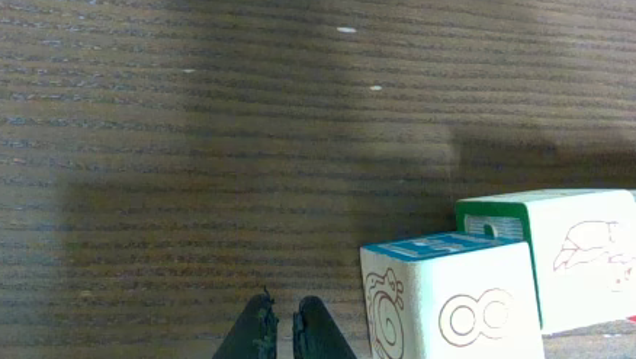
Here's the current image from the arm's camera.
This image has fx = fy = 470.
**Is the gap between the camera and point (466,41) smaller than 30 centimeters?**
Yes

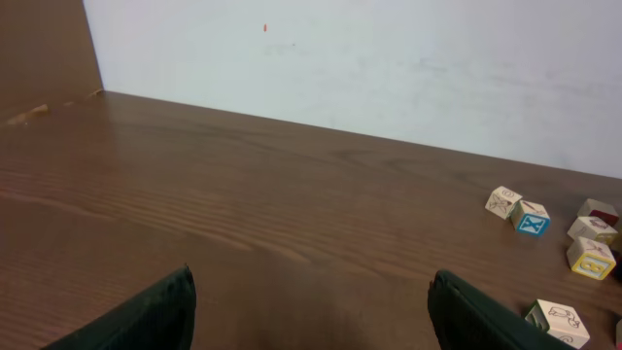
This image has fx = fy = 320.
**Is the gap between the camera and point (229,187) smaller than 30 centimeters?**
No

